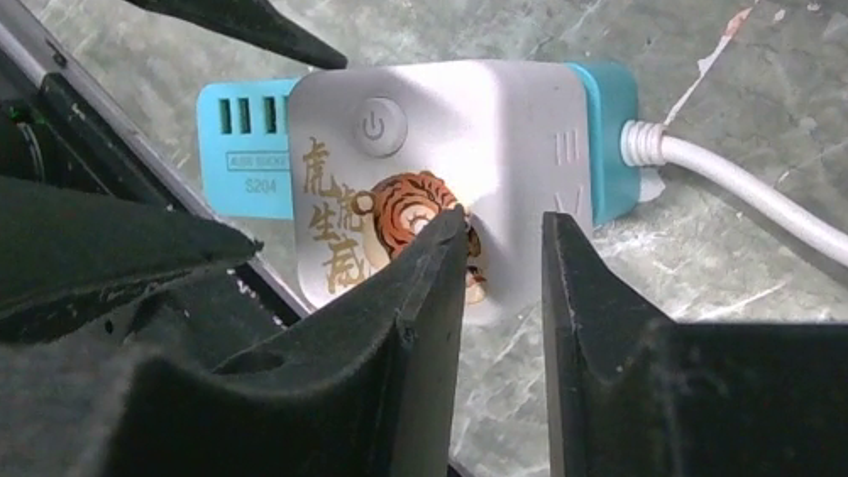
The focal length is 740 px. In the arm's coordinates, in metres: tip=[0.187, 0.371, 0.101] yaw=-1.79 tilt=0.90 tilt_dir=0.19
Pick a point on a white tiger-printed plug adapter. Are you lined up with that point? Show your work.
White tiger-printed plug adapter: at (449, 122)
Spot straight below the gripper: (513, 225)
Gap right in the image ≈ -0.014 m
Gap up in the image ≈ 0.021 m
Image right, in the arm's axes = (cos(yaw), sin(yaw)) = (cos(-1.79), sin(-1.79)) = (-0.217, -0.976)
Image up, in the arm's axes = (-sin(yaw), cos(yaw)) = (0.976, -0.217)
Move = gap right · image right + gap up · image up = -0.014 · (-0.217, -0.976) + 0.021 · (0.976, -0.217) = (0.024, 0.009) m
Target = tip + move = (0.187, 0.371) + (0.024, 0.009) = (0.211, 0.380) m
Distance to move = √(0.024² + 0.009²) = 0.026 m
Lined up (within 0.02 m)? 0.026 ≥ 0.02, so no
